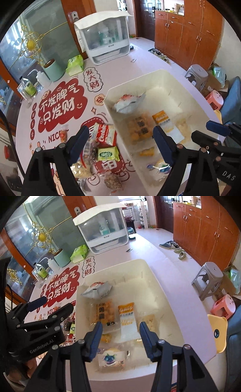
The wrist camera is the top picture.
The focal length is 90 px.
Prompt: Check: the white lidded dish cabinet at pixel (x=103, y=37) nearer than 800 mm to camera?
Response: yes

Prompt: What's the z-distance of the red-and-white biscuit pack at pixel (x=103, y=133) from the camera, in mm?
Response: ~271 mm

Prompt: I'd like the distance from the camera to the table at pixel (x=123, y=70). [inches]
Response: ~17.5 in

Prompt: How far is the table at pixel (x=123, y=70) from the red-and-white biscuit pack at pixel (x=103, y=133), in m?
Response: ~0.315 m

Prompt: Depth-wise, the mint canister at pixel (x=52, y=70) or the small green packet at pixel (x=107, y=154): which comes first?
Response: the small green packet

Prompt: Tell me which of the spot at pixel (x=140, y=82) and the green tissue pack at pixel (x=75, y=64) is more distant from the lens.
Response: the green tissue pack at pixel (x=75, y=64)

